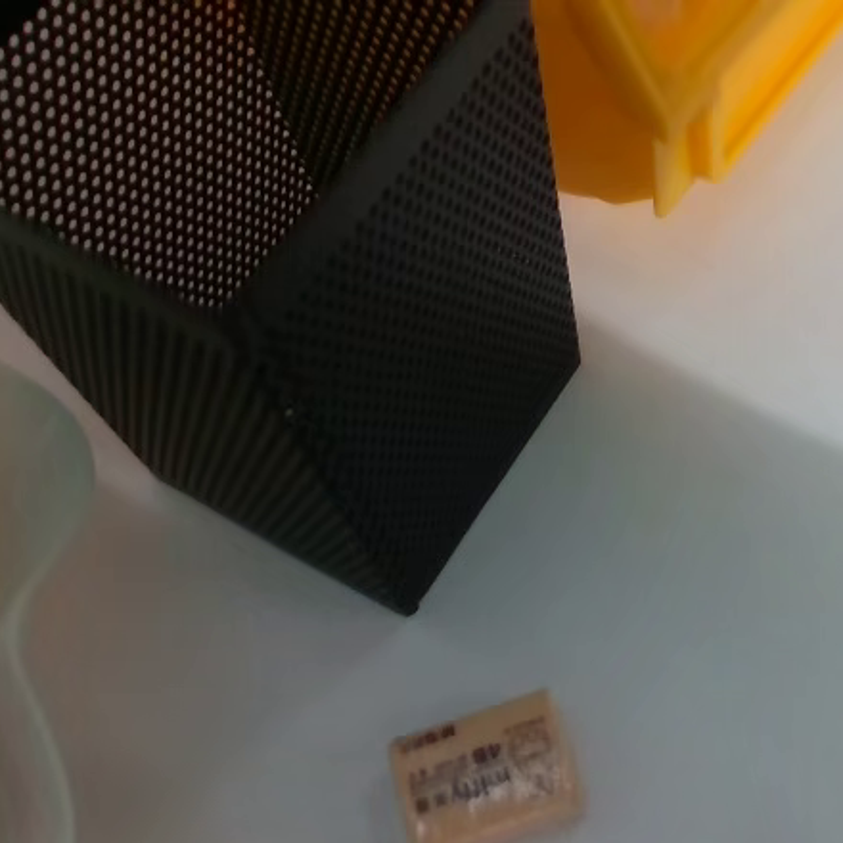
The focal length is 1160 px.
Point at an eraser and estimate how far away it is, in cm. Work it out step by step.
Position in the image: (485, 776)
Edges: (403, 807), (573, 749)
Span in pixels = sqrt((573 - 403)**2 + (807 - 749)**2) = 180 px
Physical span ~ 3.2 cm
Distance from the camera = focal length * physical span / span in pixels = 1160 * 3.2 / 180 = 20.6 cm
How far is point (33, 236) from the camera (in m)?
0.16
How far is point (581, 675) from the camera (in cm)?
23.3
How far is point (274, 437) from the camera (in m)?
0.18
